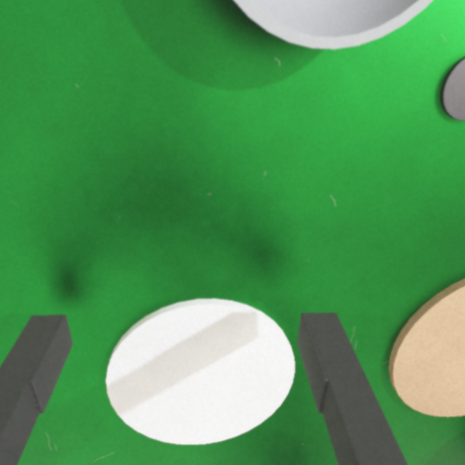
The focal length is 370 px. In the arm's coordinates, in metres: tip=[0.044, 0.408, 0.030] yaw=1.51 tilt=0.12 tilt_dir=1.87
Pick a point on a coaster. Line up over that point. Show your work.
Coaster: at (200, 371)
Where the gripper would land: (180, 298)
Error right in the image ≈ 0.008 m
Error up in the image ≈ -0.042 m
Image right, in the arm's axes = (cos(yaw), sin(yaw)) = (cos(1.51), sin(1.51)) = (0.061, 0.998)
Image up, in the arm's axes = (-sin(yaw), cos(yaw)) = (-0.998, 0.061)
Move = error right * image right + error up * image up = 0.008 * (0.061, 0.998) + (-0.042) * (-0.998, 0.061) = (0.042, 0.005) m
Goal = tip + move = (0.044, 0.408) + (0.042, 0.005) = (0.086, 0.413) m
Length of the move = sqrt(0.042^2 + 0.005^2) = 0.042 m
Lined up before the move (within 0.02 m)? 0.042 >= 0.02, so no
